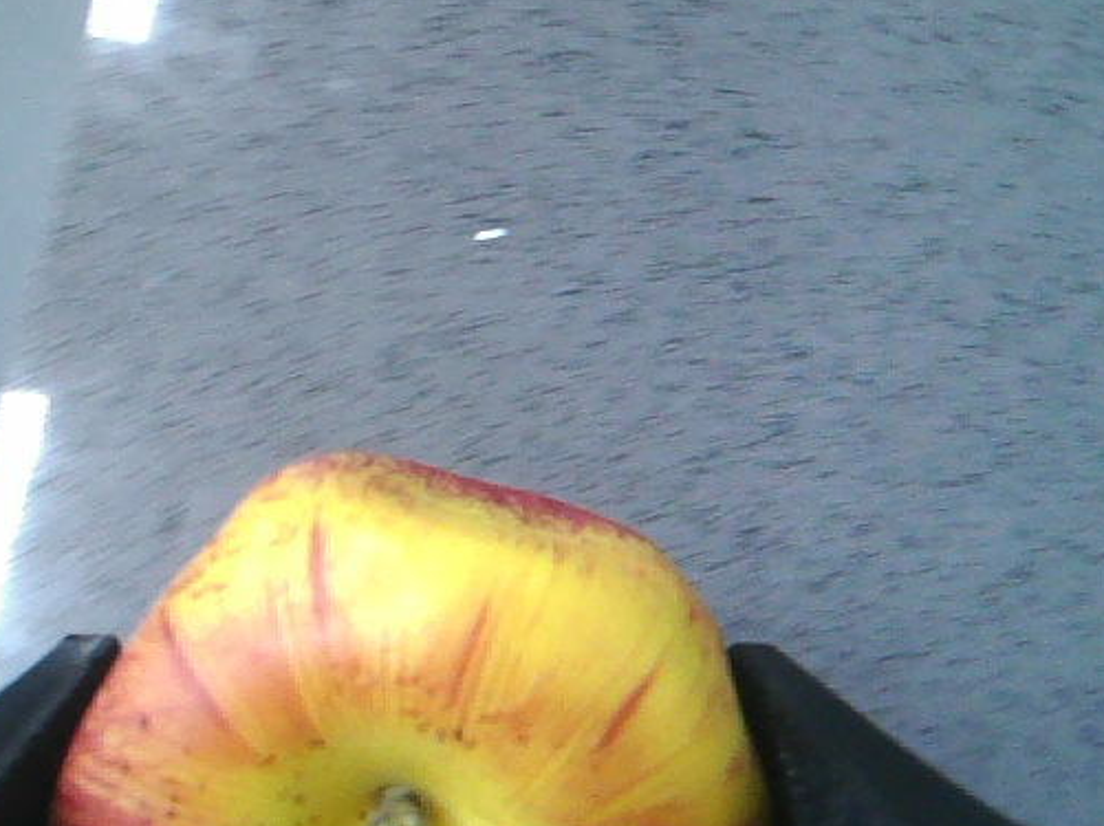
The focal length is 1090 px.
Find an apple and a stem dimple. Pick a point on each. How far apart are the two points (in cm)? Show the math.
Apple: at (415, 752), depth ≈ 8.7 cm
Stem dimple: at (399, 824), depth ≈ 8.8 cm
Difference across the image ≈ 0.6 cm
Depth difference = 8.8 − 8.7 = 0.1 cm
Total distance = √(difference across the image² + depth difference²) = √(0.6² + 0.1²) = 0.6 cm
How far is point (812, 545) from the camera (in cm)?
28.7
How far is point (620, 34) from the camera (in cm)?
33.9
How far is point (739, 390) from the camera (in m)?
0.30
